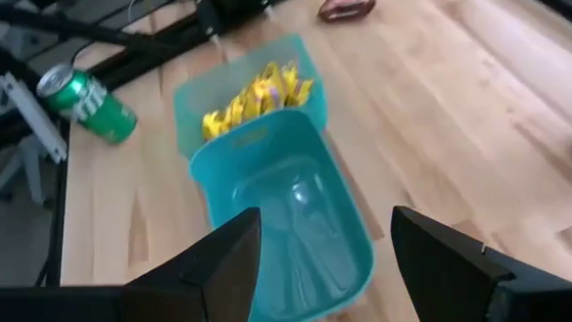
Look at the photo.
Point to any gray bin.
This photo doesn't show any gray bin.

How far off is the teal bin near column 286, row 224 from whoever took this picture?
About 14 inches.

